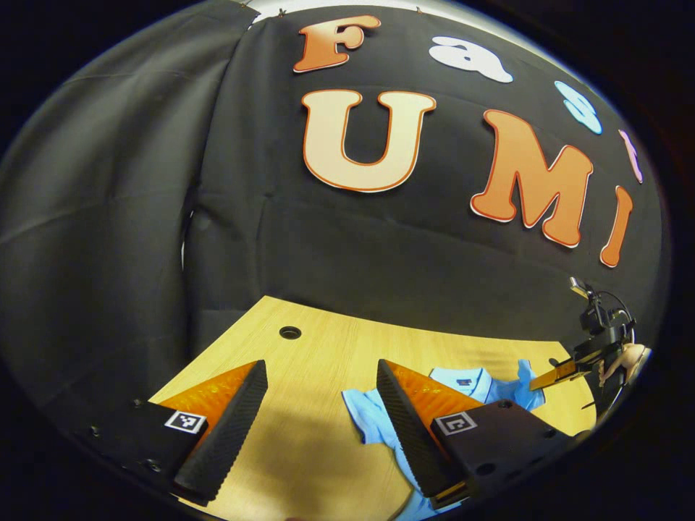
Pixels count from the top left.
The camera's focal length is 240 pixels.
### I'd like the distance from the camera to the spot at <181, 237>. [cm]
46.0 centimeters.

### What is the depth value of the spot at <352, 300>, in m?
0.625 meters.

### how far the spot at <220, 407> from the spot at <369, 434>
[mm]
332 millimeters.

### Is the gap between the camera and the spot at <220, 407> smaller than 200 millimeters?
Yes.

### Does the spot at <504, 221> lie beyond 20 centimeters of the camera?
Yes.

